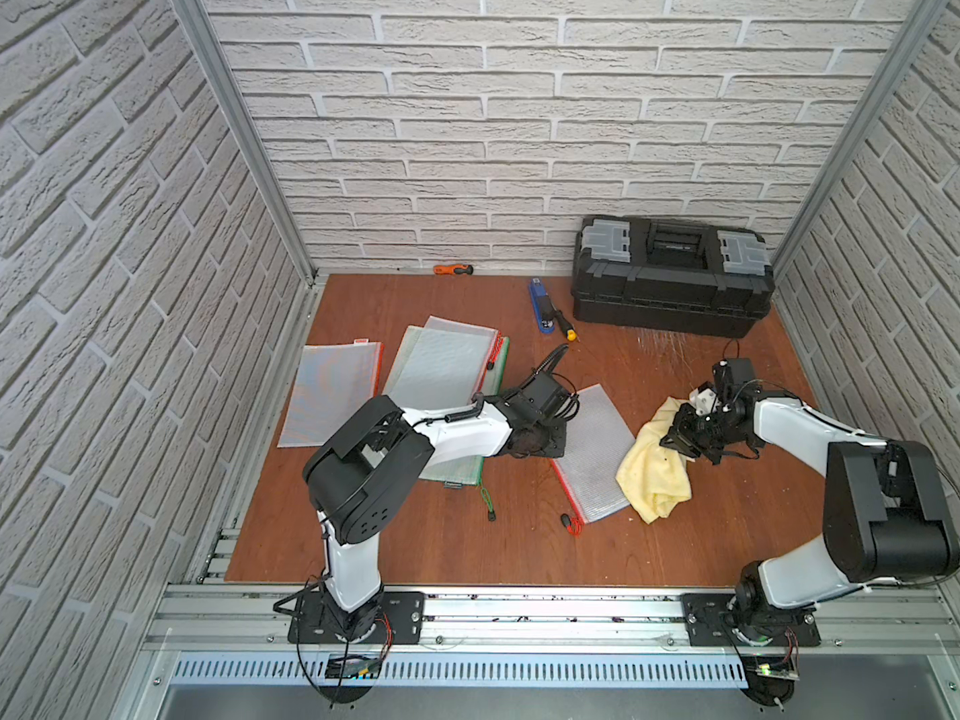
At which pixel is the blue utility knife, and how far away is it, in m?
(543, 304), 1.158 m
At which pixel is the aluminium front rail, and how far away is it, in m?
(915, 620), 0.769 m
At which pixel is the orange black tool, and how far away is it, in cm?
(437, 269), 123.7 cm
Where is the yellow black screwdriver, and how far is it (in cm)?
(570, 332), 109.3 cm
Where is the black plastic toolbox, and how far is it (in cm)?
(630, 271), 100.3 cm
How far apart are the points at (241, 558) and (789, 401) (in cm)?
90.0
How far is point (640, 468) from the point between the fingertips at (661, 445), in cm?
6.0
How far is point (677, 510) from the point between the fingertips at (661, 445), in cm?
11.7
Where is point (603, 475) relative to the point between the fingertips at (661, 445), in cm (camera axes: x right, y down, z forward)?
-11.4, 5.0, -2.5
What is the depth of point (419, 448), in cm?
49.3
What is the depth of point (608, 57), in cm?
86.8
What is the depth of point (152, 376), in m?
0.73
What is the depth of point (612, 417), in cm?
98.9
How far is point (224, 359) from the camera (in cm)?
92.4
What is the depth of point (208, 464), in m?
0.88
